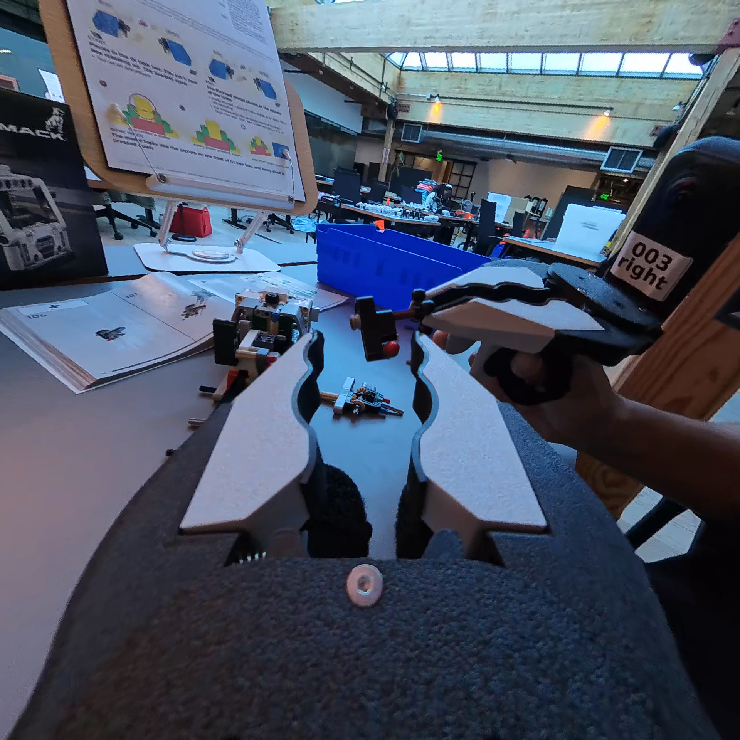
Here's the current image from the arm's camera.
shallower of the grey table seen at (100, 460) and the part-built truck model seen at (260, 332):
The grey table.
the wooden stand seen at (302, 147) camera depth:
56.9cm.
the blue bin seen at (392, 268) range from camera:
50.7cm.
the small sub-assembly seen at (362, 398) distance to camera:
29.3cm.
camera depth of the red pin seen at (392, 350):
14.6cm.
